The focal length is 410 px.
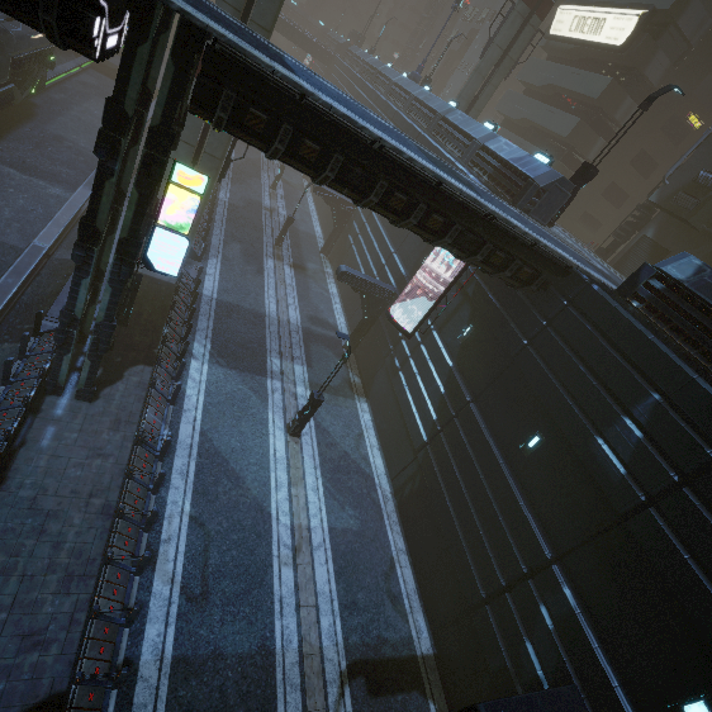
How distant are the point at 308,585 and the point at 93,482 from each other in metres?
7.44

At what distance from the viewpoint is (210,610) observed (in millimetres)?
11777

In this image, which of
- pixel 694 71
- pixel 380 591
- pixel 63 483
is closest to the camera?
pixel 63 483

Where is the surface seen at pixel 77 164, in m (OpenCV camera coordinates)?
(-17.84, -12.41, 26.18)

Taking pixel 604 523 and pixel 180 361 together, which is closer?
pixel 604 523

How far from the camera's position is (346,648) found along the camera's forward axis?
509 inches

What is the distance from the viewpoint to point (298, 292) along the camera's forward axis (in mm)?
27110

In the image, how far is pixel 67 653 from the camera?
9744 millimetres

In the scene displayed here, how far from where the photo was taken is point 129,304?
654 inches

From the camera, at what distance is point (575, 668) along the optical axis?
34.4ft

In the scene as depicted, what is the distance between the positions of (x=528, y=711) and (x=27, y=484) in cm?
1379

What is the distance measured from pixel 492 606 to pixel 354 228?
25.4 meters

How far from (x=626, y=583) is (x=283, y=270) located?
24428mm

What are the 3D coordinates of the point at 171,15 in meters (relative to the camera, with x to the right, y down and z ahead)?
(-4.46, -8.28, 9.68)

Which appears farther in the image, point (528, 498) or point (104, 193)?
point (528, 498)

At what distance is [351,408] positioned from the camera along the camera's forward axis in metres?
21.3

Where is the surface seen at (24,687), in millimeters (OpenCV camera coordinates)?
(-6995, 6988, 9061)

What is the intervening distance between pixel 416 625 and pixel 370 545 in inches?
118

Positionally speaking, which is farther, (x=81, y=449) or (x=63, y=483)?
(x=81, y=449)

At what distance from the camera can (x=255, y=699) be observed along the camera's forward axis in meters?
10.9

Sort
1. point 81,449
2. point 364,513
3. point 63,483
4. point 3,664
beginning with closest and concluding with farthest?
point 3,664 → point 63,483 → point 81,449 → point 364,513

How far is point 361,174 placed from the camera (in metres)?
10.2

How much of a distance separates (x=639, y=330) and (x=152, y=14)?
13.6 meters
